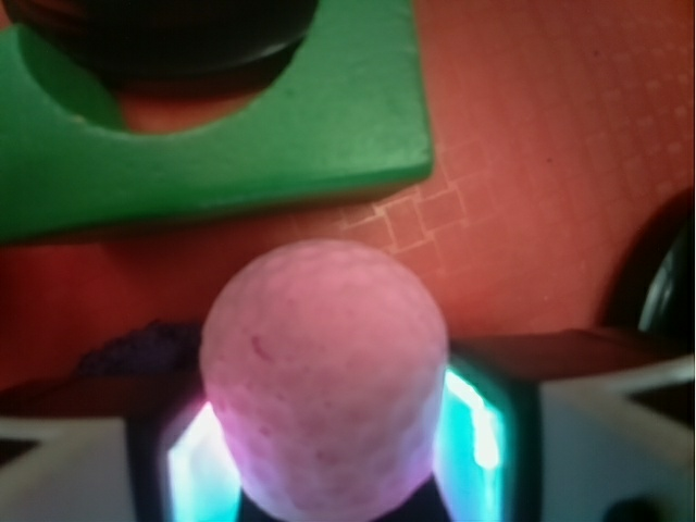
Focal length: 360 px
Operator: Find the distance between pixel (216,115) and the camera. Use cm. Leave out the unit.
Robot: 6.8
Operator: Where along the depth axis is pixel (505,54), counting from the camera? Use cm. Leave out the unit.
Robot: 7.2
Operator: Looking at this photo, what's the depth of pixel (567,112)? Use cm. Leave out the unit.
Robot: 7.4
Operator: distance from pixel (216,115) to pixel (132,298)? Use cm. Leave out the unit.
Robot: 4.0
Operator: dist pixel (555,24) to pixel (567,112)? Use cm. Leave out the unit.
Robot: 2.0
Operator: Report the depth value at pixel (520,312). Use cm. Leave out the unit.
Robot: 7.6
